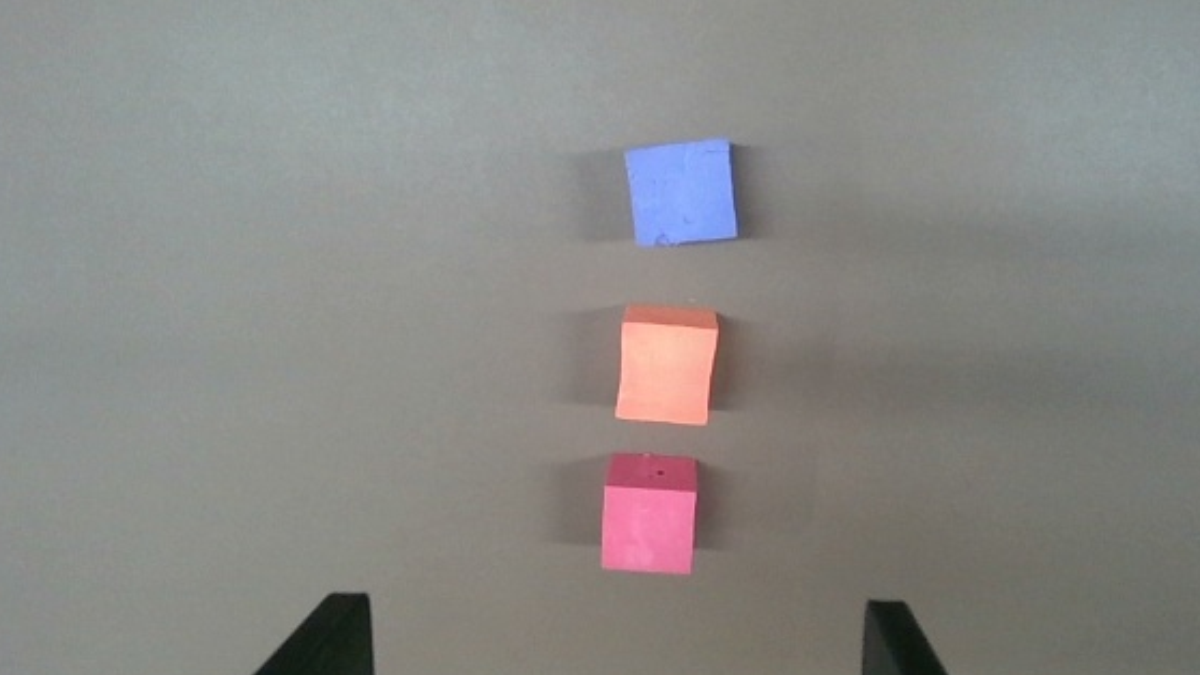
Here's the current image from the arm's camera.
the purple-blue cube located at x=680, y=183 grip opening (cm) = 6.1
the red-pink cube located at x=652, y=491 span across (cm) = 5.8
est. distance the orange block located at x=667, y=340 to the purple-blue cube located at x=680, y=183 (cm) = 9.7
